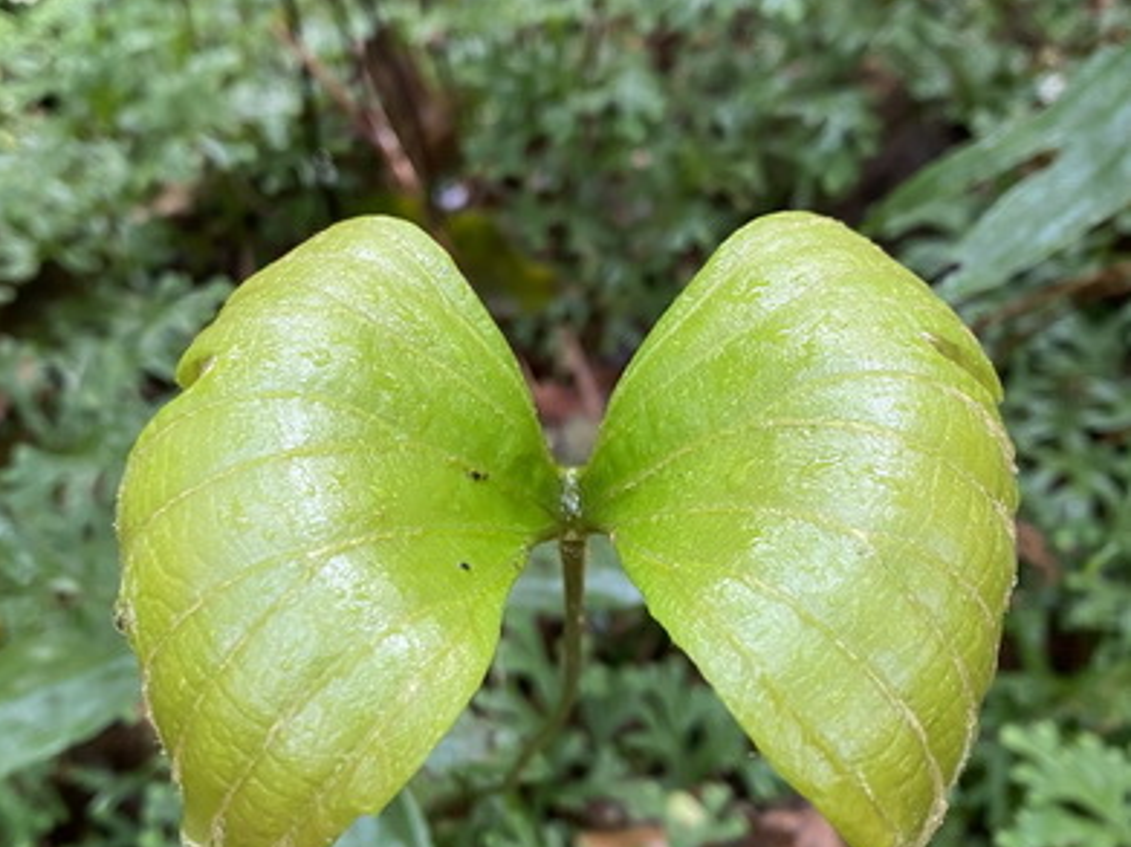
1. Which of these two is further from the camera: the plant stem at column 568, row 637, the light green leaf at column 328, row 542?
the plant stem
